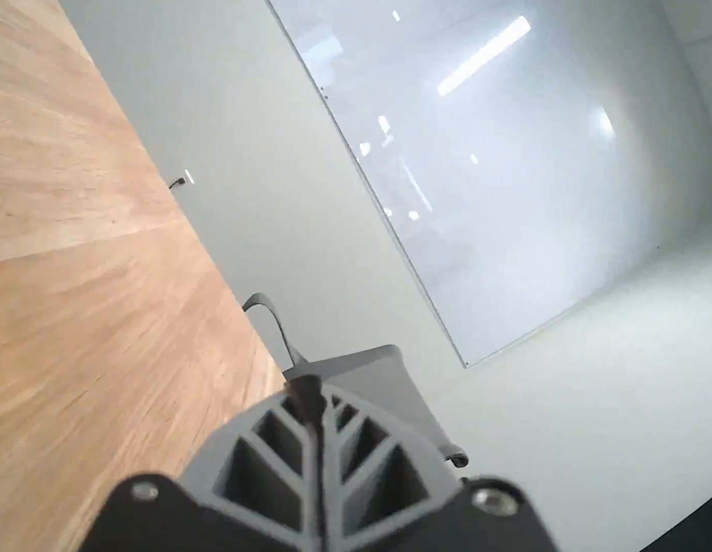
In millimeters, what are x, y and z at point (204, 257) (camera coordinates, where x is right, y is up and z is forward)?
(-152, 19, 495)

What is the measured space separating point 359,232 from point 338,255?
0.476 ft

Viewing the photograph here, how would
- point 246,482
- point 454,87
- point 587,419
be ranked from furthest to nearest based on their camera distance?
1. point 454,87
2. point 587,419
3. point 246,482

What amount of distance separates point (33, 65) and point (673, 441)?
5.744 ft

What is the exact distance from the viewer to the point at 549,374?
6.894ft

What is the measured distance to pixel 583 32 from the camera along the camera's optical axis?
232.8cm

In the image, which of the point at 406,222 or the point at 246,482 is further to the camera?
the point at 406,222

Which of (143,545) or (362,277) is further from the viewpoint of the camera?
(362,277)

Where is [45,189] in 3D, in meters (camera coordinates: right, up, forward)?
(-0.148, 0.041, 0.220)

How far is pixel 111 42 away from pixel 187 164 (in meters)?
0.65

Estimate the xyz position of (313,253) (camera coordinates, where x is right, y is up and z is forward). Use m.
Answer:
(-0.191, 0.105, 2.327)

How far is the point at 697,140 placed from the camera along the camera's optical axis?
2.49 metres

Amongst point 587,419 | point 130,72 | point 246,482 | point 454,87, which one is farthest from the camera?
point 454,87

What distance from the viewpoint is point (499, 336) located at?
248.9 centimetres

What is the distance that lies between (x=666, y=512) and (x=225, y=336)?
1361mm

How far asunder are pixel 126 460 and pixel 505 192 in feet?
7.88

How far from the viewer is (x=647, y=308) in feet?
7.10

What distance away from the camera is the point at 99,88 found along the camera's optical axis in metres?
0.43

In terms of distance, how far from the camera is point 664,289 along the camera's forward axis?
222.5 centimetres

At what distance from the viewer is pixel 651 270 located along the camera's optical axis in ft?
8.01

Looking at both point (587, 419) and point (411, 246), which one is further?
point (411, 246)

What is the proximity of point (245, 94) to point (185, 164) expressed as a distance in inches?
16.51

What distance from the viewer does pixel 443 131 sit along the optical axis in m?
2.31
